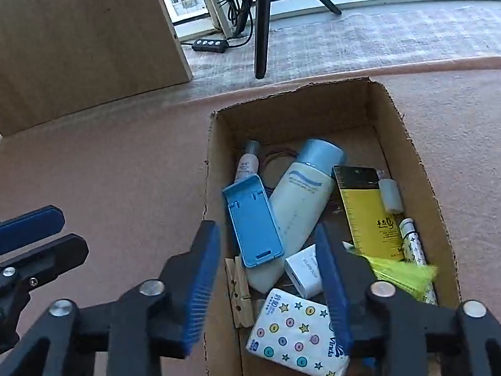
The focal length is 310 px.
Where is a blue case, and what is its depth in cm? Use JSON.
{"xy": [255, 225], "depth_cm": 25.7}
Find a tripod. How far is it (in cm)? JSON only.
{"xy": [260, 0], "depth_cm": 38.2}
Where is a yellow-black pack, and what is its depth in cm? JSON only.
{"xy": [366, 213], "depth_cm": 25.3}
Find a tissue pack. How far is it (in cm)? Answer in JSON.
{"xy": [298, 337], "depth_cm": 19.1}
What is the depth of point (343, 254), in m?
0.093
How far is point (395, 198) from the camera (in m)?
0.254
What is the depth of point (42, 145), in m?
0.484
